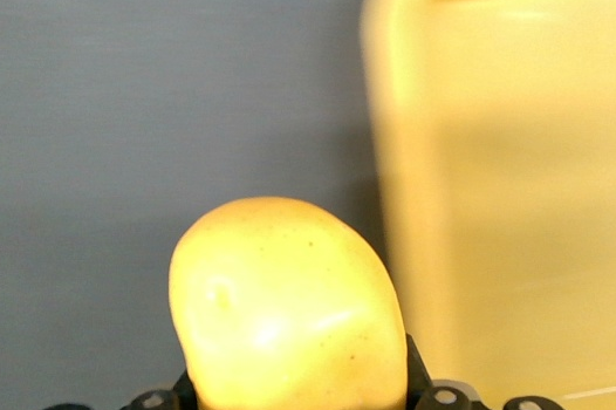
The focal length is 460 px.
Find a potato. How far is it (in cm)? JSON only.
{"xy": [286, 311], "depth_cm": 11.0}
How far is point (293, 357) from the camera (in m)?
0.108
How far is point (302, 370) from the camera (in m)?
0.109
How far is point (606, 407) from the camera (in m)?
0.232
